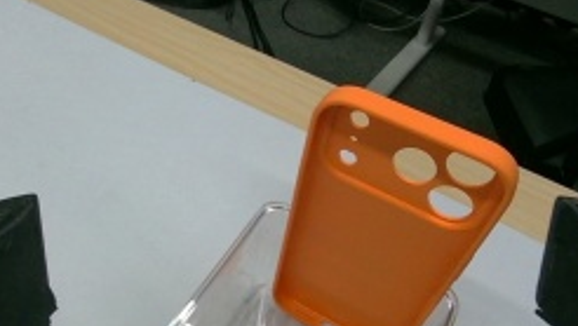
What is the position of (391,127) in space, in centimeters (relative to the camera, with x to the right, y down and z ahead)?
(3.6, -1.2, 18.6)

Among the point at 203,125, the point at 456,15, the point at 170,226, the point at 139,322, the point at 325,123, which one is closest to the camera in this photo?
the point at 325,123

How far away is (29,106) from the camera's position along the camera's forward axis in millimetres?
379

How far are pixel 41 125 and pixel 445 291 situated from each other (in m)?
0.30

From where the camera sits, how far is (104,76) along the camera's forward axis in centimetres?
41.7

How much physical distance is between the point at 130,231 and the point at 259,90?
0.20 m

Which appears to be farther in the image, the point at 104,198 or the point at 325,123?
the point at 104,198

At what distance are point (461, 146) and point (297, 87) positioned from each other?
31.5 centimetres

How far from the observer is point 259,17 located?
1.73 m

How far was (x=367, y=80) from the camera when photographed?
1.57 metres

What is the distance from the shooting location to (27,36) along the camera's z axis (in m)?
0.44

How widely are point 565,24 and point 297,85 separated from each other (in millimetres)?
1731

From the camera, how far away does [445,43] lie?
1.77m

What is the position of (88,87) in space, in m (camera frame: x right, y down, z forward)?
(-0.163, -0.061, 0.403)

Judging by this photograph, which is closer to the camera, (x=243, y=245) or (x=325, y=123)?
(x=325, y=123)

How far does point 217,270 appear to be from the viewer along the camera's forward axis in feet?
0.72

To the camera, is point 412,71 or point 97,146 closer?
point 97,146

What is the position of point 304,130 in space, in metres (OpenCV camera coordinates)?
(0.012, -0.027, 0.434)

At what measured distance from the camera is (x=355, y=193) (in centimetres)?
21.8

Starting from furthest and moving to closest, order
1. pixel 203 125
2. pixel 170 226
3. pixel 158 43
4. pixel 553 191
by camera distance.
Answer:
1. pixel 158 43
2. pixel 553 191
3. pixel 203 125
4. pixel 170 226

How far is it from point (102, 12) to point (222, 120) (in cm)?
21.9

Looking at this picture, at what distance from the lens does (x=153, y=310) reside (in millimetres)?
280

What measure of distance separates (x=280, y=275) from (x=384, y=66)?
4.721 ft
